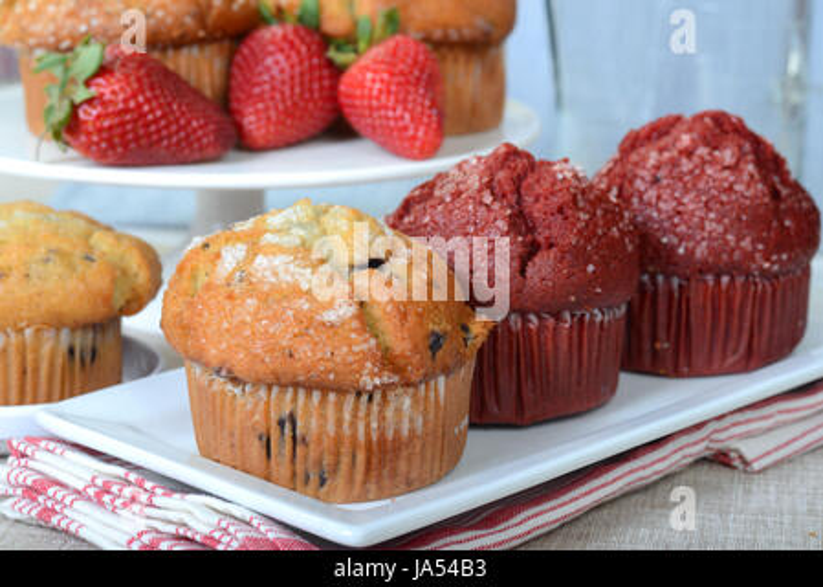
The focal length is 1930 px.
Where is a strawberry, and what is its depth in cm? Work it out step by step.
Position in the image: (131, 109)
Endpoints: (37, 70), (233, 143)
Apparent size = sqrt((233 - 37)^2 + (143 - 70)^2) = 209 px
Real size ≈ 6.1 cm
Distance = focal length * real size / apparent size = 1930 * 6.1 / 209 = 56.3 cm
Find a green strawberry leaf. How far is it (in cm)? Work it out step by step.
Position in the image: (68, 83)
Endpoints: (50, 134), (87, 37)
Apparent size = sqrt((87 - 50)^2 + (134 - 37)^2) = 104 px
Real size ≈ 3.0 cm
Distance = focal length * real size / apparent size = 1930 * 3.0 / 104 = 55.7 cm
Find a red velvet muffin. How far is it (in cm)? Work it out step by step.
Position in the image: (541, 281)
Endpoints: (497, 149), (578, 409)
Apparent size = sqrt((578 - 497)^2 + (409 - 149)^2) = 272 px
Real size ≈ 7.0 cm
Distance = focal length * real size / apparent size = 1930 * 7.0 / 272 = 49.7 cm
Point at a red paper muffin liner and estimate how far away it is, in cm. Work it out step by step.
Position in the image: (715, 323)
Endpoints: (627, 336), (807, 309)
Apparent size = sqrt((807 - 627)^2 + (336 - 309)^2) = 182 px
Real size ≈ 5.0 cm
Distance = focal length * real size / apparent size = 1930 * 5.0 / 182 = 53.0 cm
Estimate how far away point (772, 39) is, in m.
0.735
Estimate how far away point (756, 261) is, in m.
0.522
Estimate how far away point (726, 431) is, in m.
0.505
